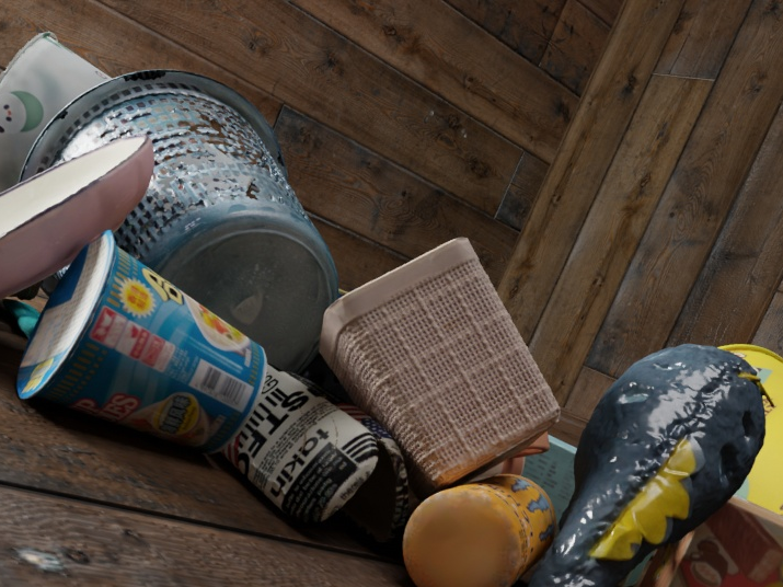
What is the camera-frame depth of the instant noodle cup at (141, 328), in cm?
55.0
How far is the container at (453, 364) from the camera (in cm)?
55.5
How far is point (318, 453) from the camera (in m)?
0.538
